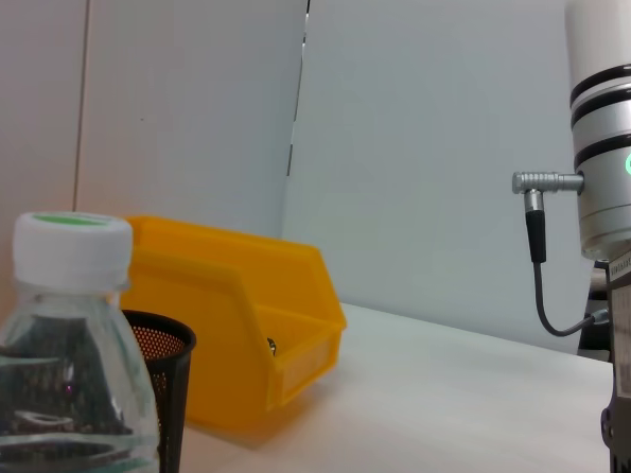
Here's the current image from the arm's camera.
Give me the depth of pixel (395, 228).
A) 34 inches
B) 18 inches
C) 10 inches
D) 62 inches
Answer:
A
What's the distance to pixel (248, 282) from the camera position?
A) 8 inches
B) 16 inches
C) 22 inches
D) 11 inches
Answer:
C
Depth reading at pixel (28, 396)?
A) 14 inches
B) 7 inches
Answer:
B
Less than 10 inches between the lens and pixel (493, 387)?
A) No
B) Yes
Answer:
A
Does pixel (164, 439) or pixel (561, 296) sit farther from the camera?
A) pixel (164, 439)
B) pixel (561, 296)
Answer:
B
Tell me the distance from the viewpoint to pixel (400, 431).
A) 13 inches
B) 9 inches
C) 20 inches
Answer:
C
I want to know how far pixel (561, 296) is from pixel (493, 387).
A) 9 inches
B) 14 inches
Answer:
A
